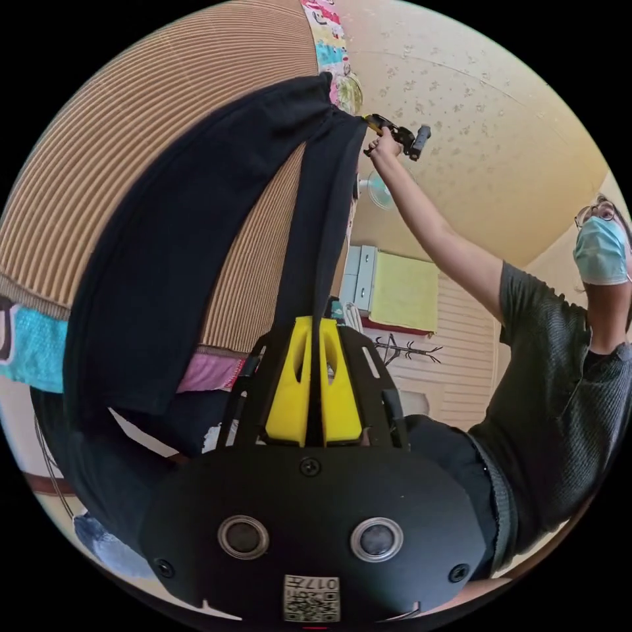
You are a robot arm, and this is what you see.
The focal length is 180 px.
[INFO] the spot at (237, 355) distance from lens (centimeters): 27.0
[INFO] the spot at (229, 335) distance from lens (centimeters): 23.4
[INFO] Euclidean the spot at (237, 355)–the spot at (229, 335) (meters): 0.050
